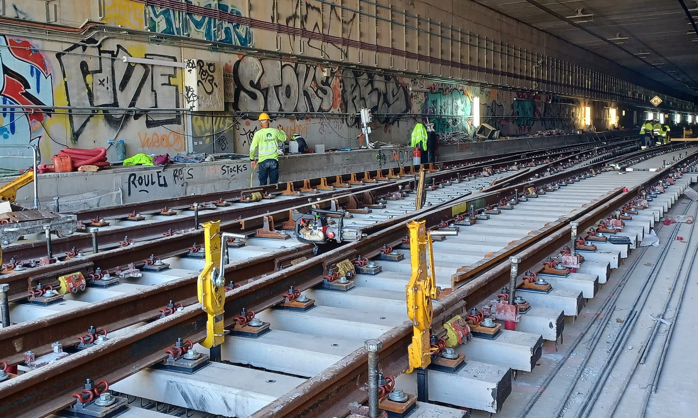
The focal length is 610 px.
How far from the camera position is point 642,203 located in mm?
10852

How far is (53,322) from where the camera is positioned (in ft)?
13.4

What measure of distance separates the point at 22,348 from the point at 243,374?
154 centimetres

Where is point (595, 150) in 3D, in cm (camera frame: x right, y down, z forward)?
(1206, -284, 2998)

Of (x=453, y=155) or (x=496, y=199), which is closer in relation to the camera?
(x=496, y=199)

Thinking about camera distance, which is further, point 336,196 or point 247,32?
point 247,32

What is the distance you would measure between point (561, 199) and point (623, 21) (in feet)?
103

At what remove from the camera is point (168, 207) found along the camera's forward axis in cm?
1078

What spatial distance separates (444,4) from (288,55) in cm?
1382

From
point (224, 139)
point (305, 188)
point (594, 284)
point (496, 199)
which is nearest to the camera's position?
point (594, 284)

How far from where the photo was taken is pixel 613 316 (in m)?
5.75

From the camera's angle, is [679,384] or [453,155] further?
[453,155]

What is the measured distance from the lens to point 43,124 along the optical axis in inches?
529

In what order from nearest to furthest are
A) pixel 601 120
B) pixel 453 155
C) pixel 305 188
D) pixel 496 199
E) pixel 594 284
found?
pixel 594 284, pixel 496 199, pixel 305 188, pixel 453 155, pixel 601 120

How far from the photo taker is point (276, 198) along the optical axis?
41.5ft

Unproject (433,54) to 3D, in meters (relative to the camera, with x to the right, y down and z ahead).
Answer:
(4.19, -7.67, 30.48)

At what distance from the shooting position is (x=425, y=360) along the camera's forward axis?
11.7 ft

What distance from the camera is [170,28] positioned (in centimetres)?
1630

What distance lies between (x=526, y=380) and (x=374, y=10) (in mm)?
23181

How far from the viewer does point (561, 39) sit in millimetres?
48375

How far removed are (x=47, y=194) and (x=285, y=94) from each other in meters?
10.6

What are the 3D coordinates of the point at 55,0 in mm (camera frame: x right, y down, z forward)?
(-6384, -4543, 13359)

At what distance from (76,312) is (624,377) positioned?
3844 millimetres
